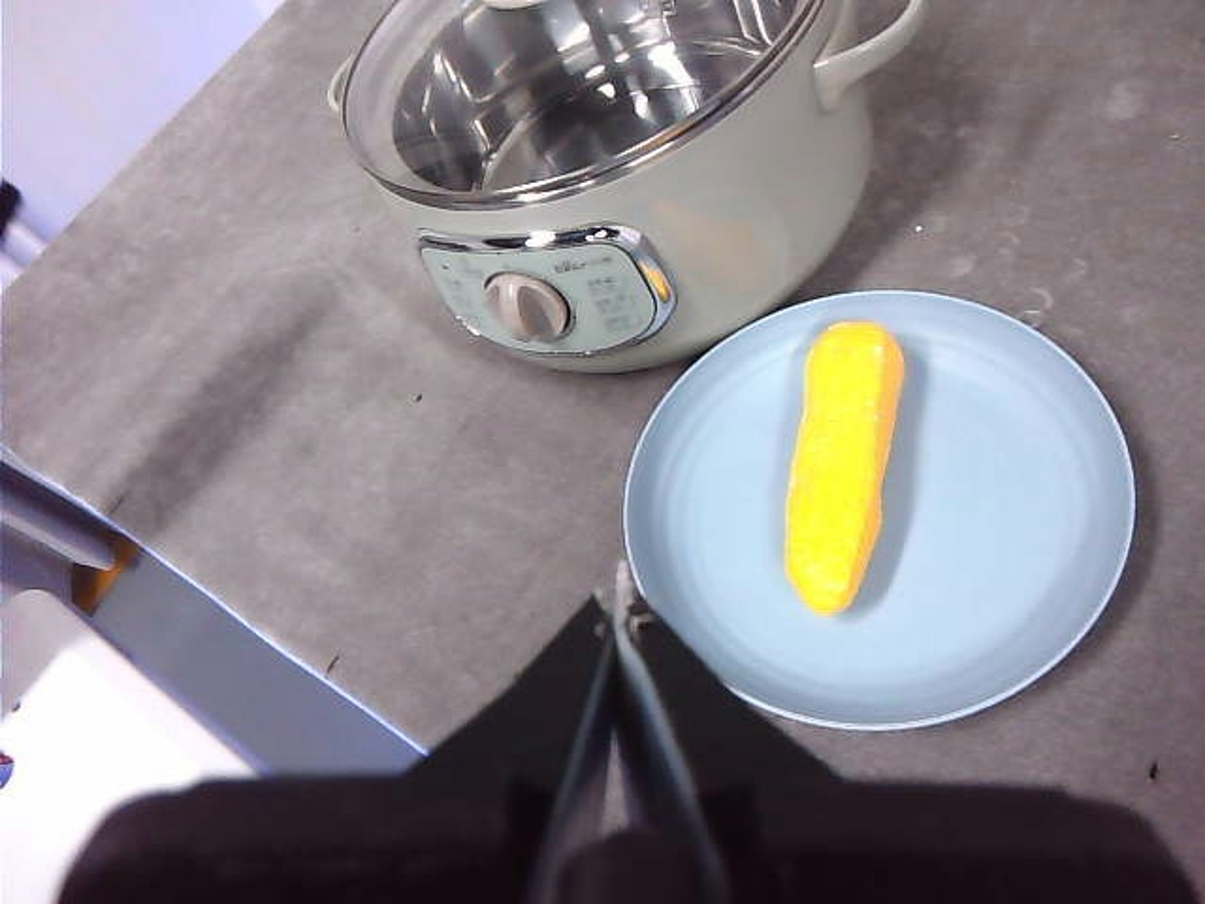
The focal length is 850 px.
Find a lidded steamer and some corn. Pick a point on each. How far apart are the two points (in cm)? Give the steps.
Lidded steamer: at (754, 208), depth ≈ 36.4 cm
Corn: at (840, 464), depth ≈ 34.0 cm
Offset across the image ≈ 11.4 cm
Depth offset = 36.4 - 34.0 = 2.4 cm
Total distance = √(offset across the image² + depth offset²) = √(11.4² + 2.4²) = 11.6 cm
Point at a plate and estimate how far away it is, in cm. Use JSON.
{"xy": [1015, 565], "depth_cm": 33.0}
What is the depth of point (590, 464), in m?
0.43
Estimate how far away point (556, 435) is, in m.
0.45
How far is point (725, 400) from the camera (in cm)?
40.8
